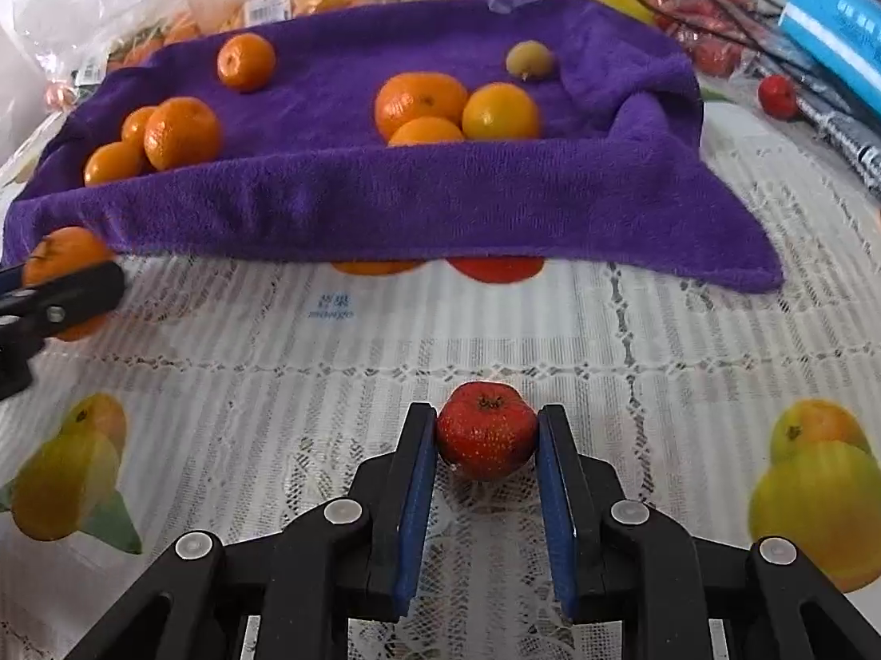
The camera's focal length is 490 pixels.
- distance camera the small pale longan
Answer in millimeters. Format: JSON
- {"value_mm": 248}
- Give me the depth of the small yellow fruit near 825,498. Answer in millimeters. Format: JSON
- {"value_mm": 105}
- What's the range from the camera to the purple towel, in millimeters? Format: JSON
- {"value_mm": 160}
- How far off is the red fruit near 487,426 from whoever took this picture, in millimeters? Format: JSON
- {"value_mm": 104}
- narrower than 48 millimetres, the red fruit near 487,426? Format: JSON
- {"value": true}
